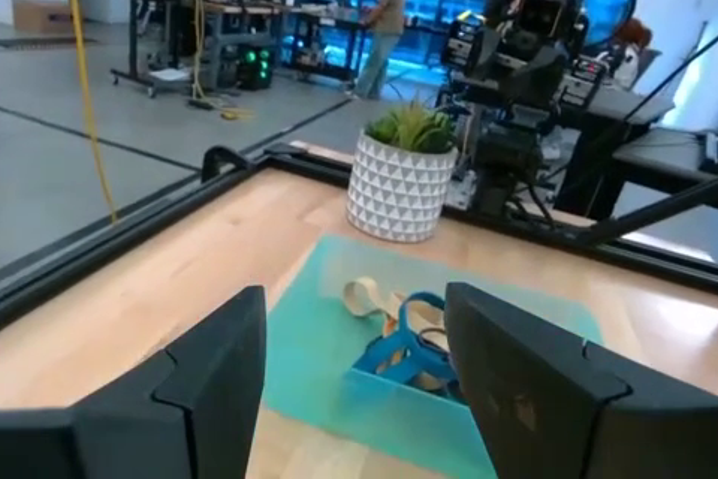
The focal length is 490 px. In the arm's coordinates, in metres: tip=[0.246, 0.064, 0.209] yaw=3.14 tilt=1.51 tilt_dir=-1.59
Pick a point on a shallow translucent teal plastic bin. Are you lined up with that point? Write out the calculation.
Shallow translucent teal plastic bin: pixel (409, 424)
Spot straight below the gripper: below the image
Offset right in the image ~ 0.089 m
Offset up in the image ~ 0.146 m
Image right, in the arm's axes = (cos(yaw), sin(yaw)) = (cos(3.14), sin(3.14)) = (-1.000, 0.002)
Image up, in the arm's axes = (-sin(yaw), cos(yaw)) = (-0.002, -1.000)
Move = offset right * image right + offset up * image up = 0.089 * (-1.000, 0.002) + 0.146 * (-0.002, -1.000) = (-0.089, -0.146) m
Target = tip + move = (0.246, 0.064) + (-0.089, -0.146) = (0.157, -0.082) m
Length of the move = sqrt((-0.089)**2 + (-0.146)**2) = 0.171 m
Lined up (within 0.02 m)? 0.171 >= 0.02, so no
